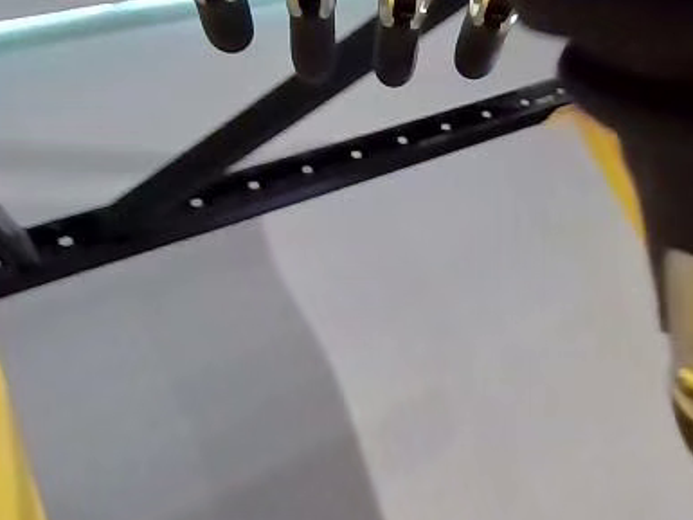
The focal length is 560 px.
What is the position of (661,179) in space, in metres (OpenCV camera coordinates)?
(0.036, -0.009, 0.064)

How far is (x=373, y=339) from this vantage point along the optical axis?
0.688 metres

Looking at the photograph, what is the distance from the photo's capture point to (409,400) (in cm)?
67.5

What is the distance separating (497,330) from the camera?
72.0 centimetres

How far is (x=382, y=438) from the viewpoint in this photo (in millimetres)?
657

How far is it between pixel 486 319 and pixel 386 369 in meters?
0.150

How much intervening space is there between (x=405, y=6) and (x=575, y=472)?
2.137 ft

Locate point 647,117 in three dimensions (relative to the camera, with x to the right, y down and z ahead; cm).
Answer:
(3.2, -1.5, 5.9)

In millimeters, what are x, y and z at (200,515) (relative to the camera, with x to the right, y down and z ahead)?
(-152, 267, 599)

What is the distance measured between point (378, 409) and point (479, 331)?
164 mm

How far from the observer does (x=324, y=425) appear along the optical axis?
0.649 m

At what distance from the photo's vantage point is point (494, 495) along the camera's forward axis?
660 mm

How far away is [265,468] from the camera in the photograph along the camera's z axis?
0.623m

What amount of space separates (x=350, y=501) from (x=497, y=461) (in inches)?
7.19

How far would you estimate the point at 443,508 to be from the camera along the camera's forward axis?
2.122ft

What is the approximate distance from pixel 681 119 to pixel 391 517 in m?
0.651

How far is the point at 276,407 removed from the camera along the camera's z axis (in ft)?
2.112
